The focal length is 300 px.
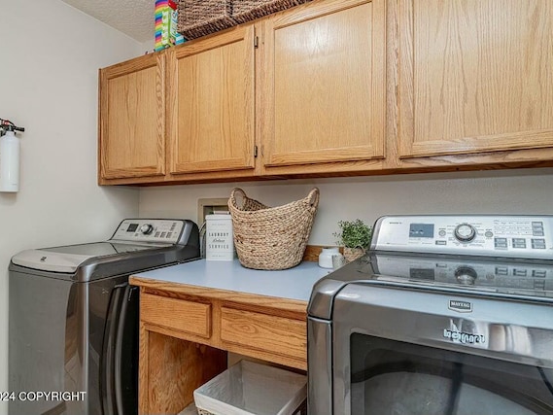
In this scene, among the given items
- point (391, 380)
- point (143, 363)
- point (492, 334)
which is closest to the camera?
point (492, 334)

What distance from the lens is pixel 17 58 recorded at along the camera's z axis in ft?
4.89

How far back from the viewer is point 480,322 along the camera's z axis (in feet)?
1.85

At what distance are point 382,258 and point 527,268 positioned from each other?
1.32 ft

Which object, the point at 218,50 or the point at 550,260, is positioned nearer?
the point at 550,260

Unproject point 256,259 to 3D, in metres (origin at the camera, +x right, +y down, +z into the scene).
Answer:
(-0.09, 0.23, 1.30)

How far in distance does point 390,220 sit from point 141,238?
4.52ft

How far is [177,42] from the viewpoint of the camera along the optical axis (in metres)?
1.59

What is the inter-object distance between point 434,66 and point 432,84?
6 cm

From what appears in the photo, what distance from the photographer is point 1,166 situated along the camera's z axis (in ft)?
4.59

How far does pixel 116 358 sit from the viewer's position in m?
1.26

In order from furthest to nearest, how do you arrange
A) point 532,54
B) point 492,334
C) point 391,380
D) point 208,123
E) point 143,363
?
point 208,123, point 143,363, point 532,54, point 391,380, point 492,334

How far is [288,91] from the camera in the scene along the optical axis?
1.24 meters

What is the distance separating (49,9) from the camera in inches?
63.2

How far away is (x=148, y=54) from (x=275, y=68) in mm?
812

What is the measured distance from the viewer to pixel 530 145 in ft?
2.85

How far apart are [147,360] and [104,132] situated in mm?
1314

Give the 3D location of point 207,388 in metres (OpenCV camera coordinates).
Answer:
(-0.28, 0.74, 1.24)

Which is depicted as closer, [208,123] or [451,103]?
[451,103]

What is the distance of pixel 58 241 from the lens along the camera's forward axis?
65.4 inches

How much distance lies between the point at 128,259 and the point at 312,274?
79cm

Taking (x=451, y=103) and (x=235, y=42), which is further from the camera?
(x=235, y=42)

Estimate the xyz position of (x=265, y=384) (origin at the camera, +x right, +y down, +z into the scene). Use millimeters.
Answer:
(-45, 775, 1321)
